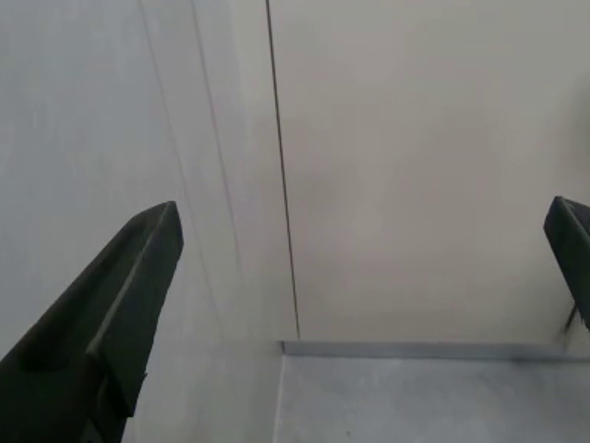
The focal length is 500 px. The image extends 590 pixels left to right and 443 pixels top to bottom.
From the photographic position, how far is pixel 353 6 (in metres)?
0.435

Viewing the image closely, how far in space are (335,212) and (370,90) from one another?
0.498ft

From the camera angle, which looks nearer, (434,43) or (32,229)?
(32,229)

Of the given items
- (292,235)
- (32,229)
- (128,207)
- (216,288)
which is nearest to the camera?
(32,229)

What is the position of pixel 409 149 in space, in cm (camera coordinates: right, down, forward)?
(12.2, -7.6, 52.2)

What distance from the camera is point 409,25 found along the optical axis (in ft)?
1.451

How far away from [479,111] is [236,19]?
25.1 centimetres

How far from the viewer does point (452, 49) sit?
0.454 m

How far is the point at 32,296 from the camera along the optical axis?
0.569ft

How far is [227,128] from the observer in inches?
16.65

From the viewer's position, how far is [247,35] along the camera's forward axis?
1.484 feet

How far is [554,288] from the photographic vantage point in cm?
63.7

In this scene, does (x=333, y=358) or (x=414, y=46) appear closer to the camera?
(x=414, y=46)

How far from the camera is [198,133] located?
0.341 metres

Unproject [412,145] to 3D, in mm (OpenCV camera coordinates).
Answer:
(125, -81, 519)

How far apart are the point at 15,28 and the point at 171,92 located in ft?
0.419

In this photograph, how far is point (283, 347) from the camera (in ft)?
2.680

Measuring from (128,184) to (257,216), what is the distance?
12.63 inches

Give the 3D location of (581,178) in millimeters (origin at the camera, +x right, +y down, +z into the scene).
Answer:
(321, -48, 534)

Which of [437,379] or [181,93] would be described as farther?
[437,379]

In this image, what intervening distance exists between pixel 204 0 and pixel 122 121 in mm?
160

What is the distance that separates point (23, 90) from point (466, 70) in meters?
0.403

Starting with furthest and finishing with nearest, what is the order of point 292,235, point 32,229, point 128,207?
point 292,235 → point 128,207 → point 32,229
